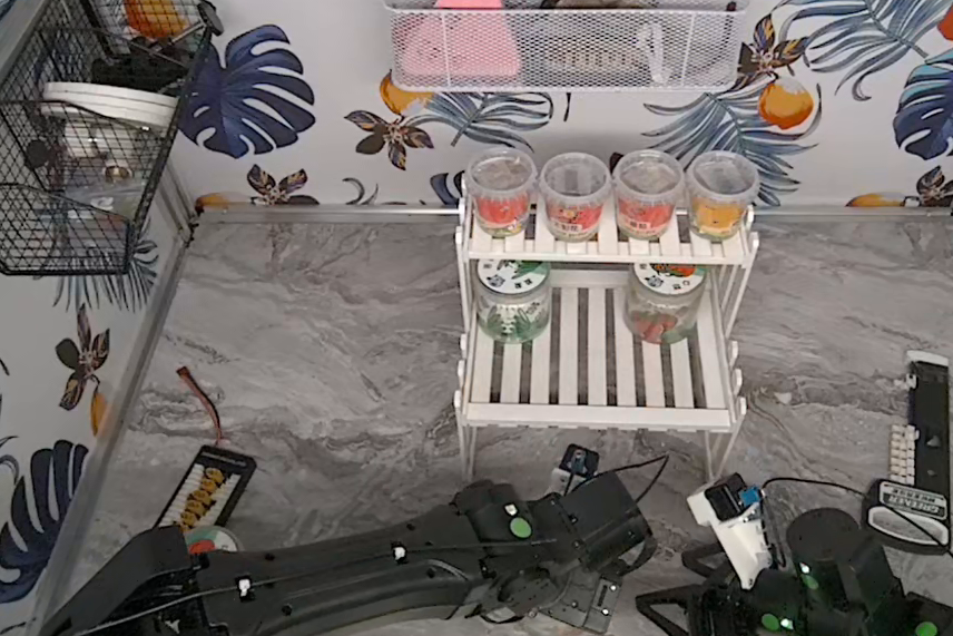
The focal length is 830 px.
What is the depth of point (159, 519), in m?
0.917
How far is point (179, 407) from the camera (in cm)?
103.2
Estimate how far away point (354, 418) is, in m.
1.030
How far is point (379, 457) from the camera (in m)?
0.994
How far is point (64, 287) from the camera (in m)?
0.983
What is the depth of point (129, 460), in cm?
98.6
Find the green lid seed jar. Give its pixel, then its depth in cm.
(513, 294), 87.2 cm
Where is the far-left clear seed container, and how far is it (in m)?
(500, 184), 0.795 m
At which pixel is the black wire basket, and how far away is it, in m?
(46, 155), 0.946 m
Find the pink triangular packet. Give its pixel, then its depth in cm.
(467, 37), 88.7 cm
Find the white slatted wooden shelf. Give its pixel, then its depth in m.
(587, 371), 0.913 m
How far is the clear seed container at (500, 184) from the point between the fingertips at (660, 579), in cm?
41.3
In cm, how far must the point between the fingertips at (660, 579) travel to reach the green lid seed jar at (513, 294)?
32.0
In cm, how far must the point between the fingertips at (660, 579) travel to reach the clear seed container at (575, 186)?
39.0
